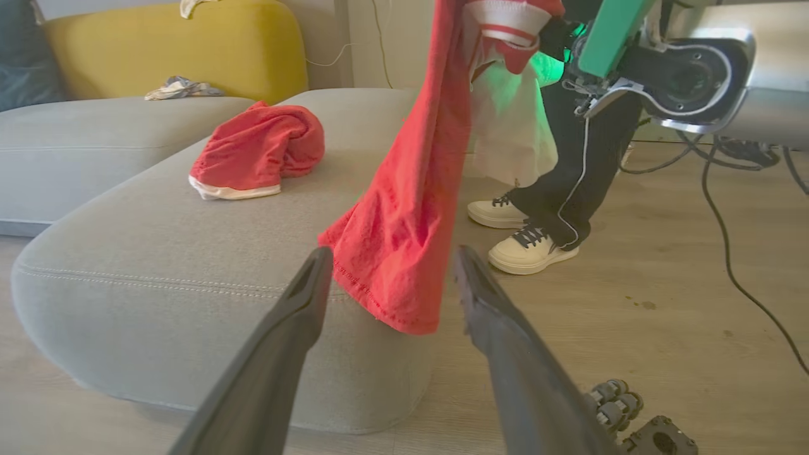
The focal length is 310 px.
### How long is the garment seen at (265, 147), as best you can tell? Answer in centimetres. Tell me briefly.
18.4 centimeters end to end.

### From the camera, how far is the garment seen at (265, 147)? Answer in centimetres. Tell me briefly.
Its depth is about 41.5 centimeters.

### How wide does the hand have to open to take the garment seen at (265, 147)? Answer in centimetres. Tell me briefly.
The garment seen at (265, 147): about 11.0 centimeters.

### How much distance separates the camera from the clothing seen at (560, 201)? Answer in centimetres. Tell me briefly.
Roughly 75.4 centimeters from the viewpoint.

